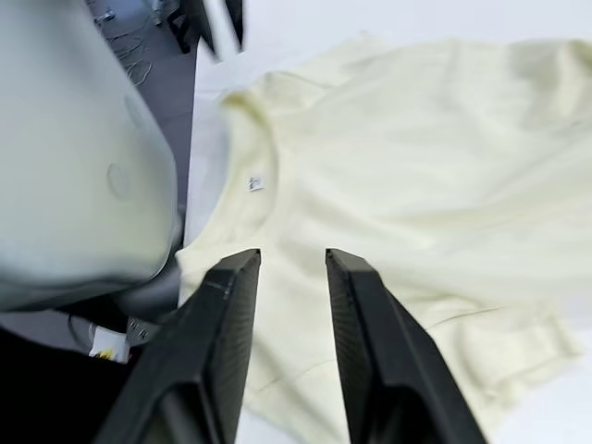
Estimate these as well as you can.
Question: Of the spot at [240, 268] and the spot at [202, 198], is the latter farther from the camera?
[A] Yes
[B] No
Answer: [A]

Question: Of the spot at [495, 90] and the spot at [485, 391], is the latter farther from the camera?
[A] No
[B] Yes
Answer: [A]

Question: Of the spot at [523, 383] and the spot at [279, 129], is the latter farther from the camera?
[A] No
[B] Yes
Answer: [B]

